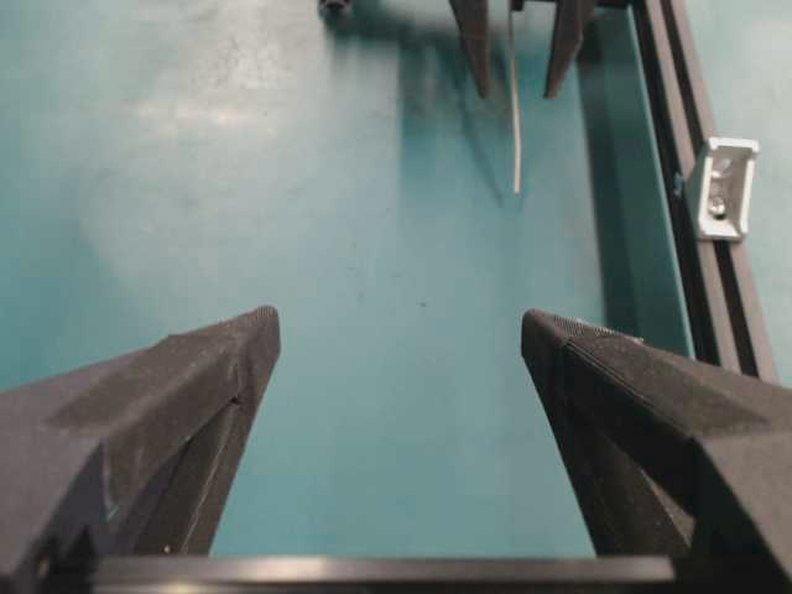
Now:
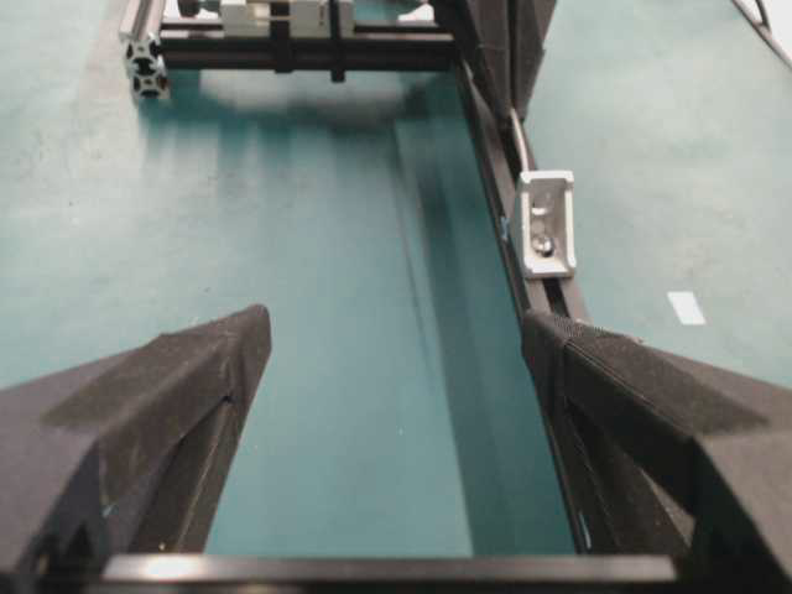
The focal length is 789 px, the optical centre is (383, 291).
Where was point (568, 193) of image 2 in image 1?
[751, 161]
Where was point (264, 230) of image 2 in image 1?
[440, 157]
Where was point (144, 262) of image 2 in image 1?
[331, 177]
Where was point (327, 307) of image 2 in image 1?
[496, 238]
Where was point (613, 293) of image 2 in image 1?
[768, 254]
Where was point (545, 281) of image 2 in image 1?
[715, 243]
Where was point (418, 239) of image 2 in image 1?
[585, 180]
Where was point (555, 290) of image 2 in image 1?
[724, 252]
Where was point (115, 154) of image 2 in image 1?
[303, 66]
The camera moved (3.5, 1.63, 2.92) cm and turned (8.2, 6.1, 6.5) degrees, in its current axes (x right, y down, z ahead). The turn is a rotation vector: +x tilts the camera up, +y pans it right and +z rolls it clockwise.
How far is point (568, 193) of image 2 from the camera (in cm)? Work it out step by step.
Same point in image 1: (751, 161)
Lens distortion: small
Corrected for the turn = (751, 161) rotated by (-8.2, -6.1, -6.5) degrees = (639, 244)
Parallax in x = 639 - 568 = 71 px
Pixels from centre = 639 - 383 = 256 px
Depth = (focal length · move right - pixels from centre · move ahead) / parallax = (789 · 3.5 - 256 · 2.92) / 71 = (2761.5 - 747.52) / 71 = 2013.98 / 71 = 28.4 cm
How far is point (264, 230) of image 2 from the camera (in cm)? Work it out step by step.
Same point in image 1: (440, 157)
Lens distortion: small
Corrected for the turn = (440, 157) rotated by (-8.2, -6.1, -6.5) degrees = (347, 270)
Parallax in x = 347 - 264 = 83 px
Pixels from centre = 347 - 383 = -36 px
Depth = (focal length · move right - pixels from centre · move ahead) / parallax = (789 · 3.5 - (-36) · 2.92) / 83 = (2761.5 - (-105.12)) / 83 = 2866.62 / 83 = 34.5 cm
